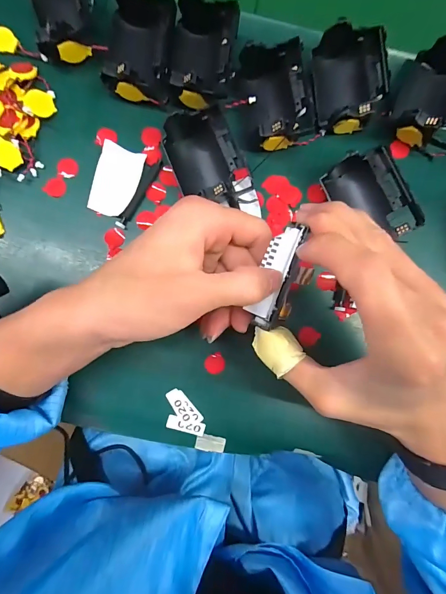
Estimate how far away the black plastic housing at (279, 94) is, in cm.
26.5
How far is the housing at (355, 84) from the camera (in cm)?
26.8
